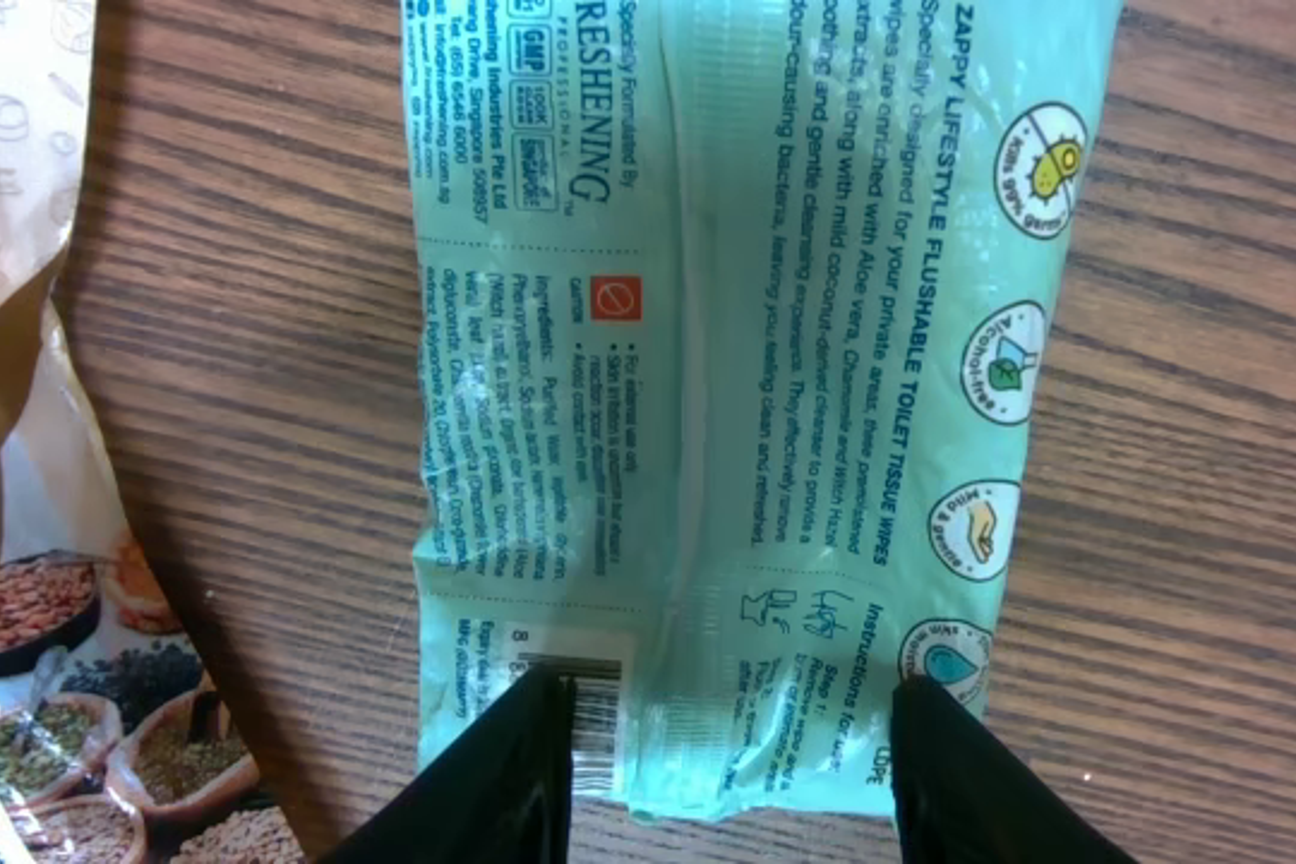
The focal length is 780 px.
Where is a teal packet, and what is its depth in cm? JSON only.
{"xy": [745, 190], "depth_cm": 7.5}
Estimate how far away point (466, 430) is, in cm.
8.6
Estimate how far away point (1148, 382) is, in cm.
11.0
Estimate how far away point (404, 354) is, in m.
0.111
